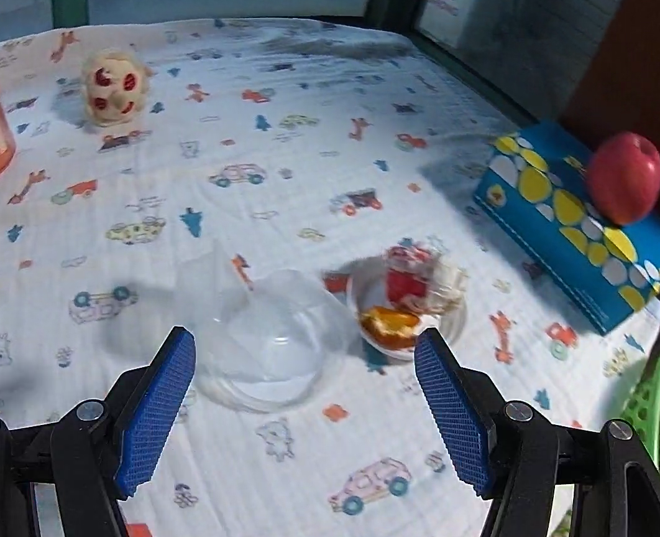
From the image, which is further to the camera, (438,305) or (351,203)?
(351,203)

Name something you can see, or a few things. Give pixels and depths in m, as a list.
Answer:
- table [241,505]: 0.190 m

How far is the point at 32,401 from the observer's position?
18.5cm

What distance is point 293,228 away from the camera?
32.4 cm

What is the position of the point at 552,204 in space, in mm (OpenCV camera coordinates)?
(211, -56, 316)

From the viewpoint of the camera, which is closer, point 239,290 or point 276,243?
point 239,290

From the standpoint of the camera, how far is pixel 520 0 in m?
0.766

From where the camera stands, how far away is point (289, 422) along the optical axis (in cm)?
22.9

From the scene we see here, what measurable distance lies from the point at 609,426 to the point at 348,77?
1.825 feet

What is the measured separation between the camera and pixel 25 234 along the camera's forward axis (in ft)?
0.823

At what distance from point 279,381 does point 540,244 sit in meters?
0.286

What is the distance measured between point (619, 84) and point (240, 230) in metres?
0.465

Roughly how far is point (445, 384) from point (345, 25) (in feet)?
2.365

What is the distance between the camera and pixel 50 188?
0.284 m

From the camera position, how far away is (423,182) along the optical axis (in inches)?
15.83

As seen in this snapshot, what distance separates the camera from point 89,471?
0.054 metres

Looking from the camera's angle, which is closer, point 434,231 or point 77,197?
point 77,197

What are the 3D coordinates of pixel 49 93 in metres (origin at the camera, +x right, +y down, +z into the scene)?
(-0.369, -0.224, 0.365)
